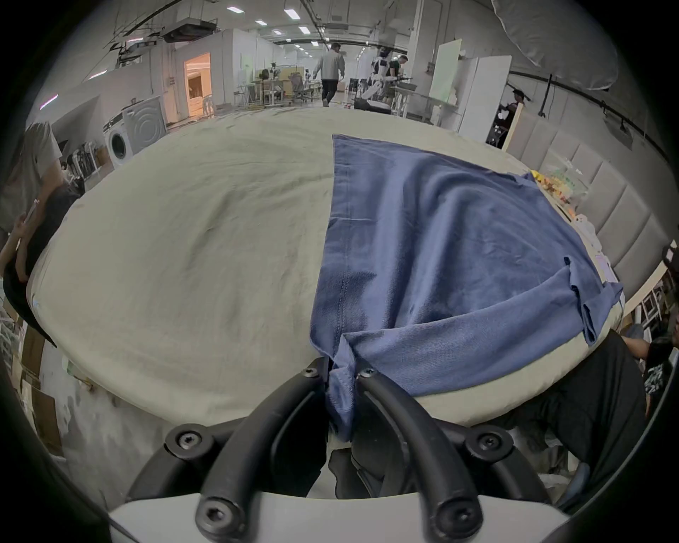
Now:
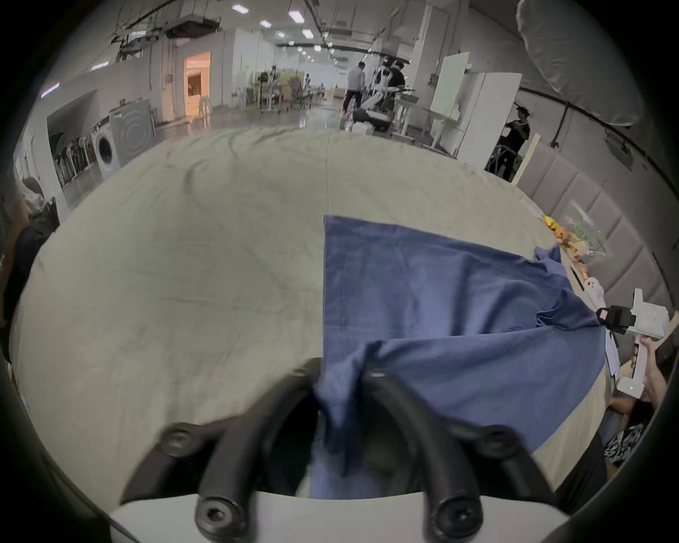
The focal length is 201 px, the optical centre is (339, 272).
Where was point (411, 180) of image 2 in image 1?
[399, 130]
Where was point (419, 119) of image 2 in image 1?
[418, 106]
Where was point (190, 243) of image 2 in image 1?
[240, 148]
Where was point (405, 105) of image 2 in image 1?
[404, 94]
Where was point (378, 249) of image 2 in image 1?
[370, 146]
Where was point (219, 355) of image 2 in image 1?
[267, 176]
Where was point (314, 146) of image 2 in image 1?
[321, 114]
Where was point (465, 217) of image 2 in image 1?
[443, 150]
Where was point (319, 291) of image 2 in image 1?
[332, 157]
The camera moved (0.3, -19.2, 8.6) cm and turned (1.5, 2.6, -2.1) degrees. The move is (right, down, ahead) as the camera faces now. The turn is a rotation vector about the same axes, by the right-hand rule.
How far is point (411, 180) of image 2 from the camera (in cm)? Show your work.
Match in image 1: (399, 130)
Lens distortion: too large to triangulate
Depth by eye: about 43.7 cm
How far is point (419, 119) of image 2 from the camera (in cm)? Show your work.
Match in image 1: (418, 106)
Lens distortion: too large to triangulate
Depth by eye: about 387.6 cm
